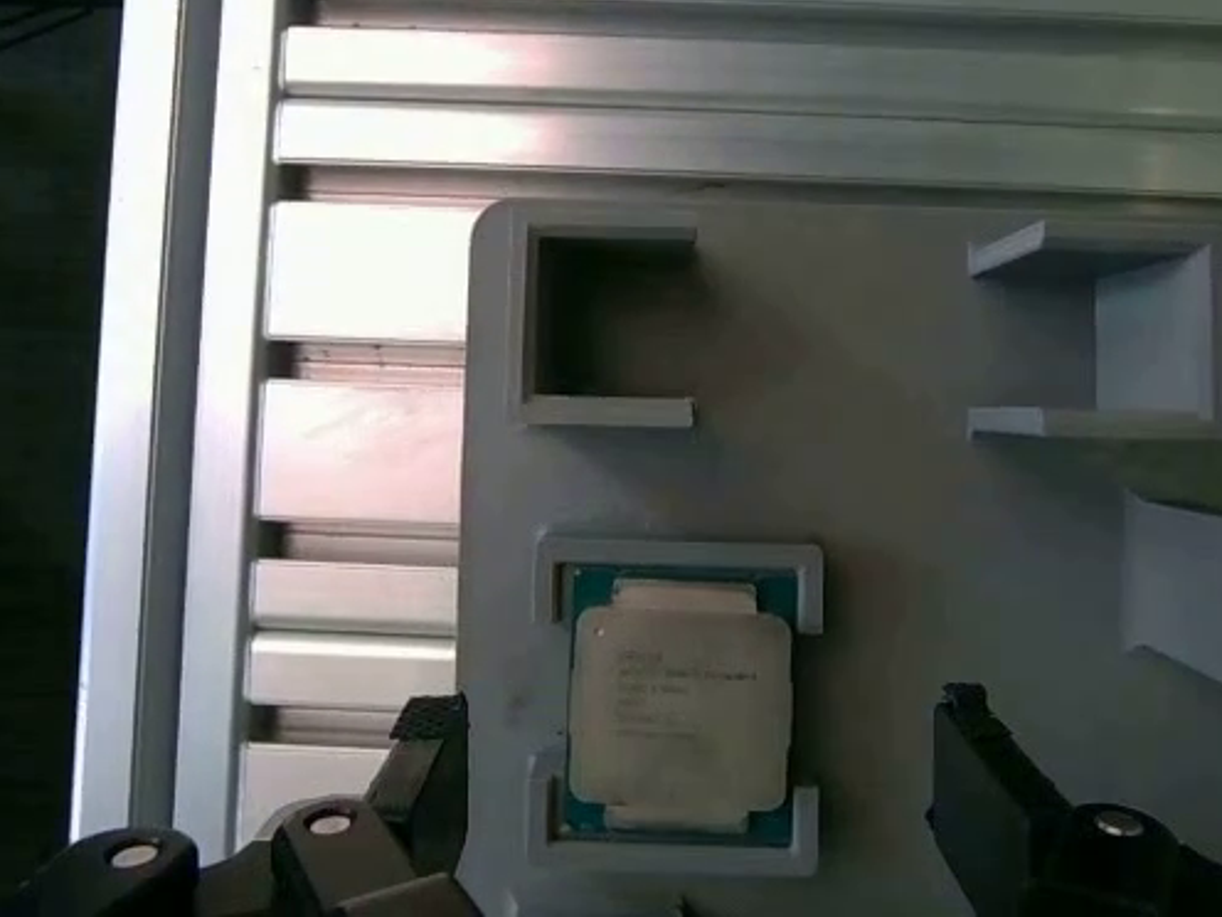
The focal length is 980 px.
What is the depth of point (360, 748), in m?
0.214
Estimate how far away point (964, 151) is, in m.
0.219
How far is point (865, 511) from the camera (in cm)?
20.8
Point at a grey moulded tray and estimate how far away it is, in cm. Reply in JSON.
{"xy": [1124, 299], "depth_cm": 19.7}
